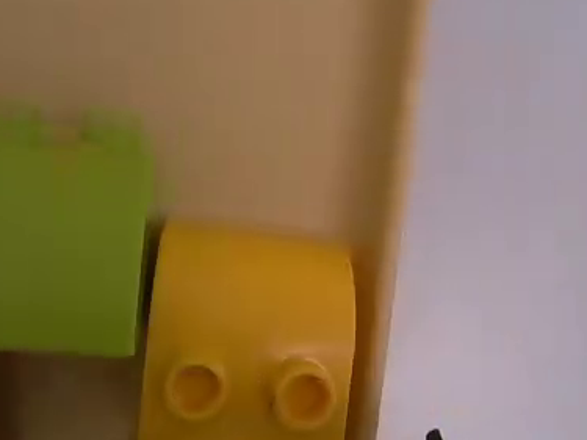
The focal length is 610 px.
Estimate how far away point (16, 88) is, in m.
0.107
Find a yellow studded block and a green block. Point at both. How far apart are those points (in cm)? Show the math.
Yellow studded block: at (251, 317), depth ≈ 9.2 cm
Green block: at (14, 246), depth ≈ 8.1 cm
Offset across the image ≈ 3.3 cm
Depth offset = 9.2 - 8.1 = 1.1 cm
Straight-line distance = sqrt(offset across the image^2 + depth offset^2) = sqrt(3.3^2 + 1.1^2) = 3.5 cm
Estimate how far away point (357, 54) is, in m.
0.113
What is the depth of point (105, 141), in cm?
10.7
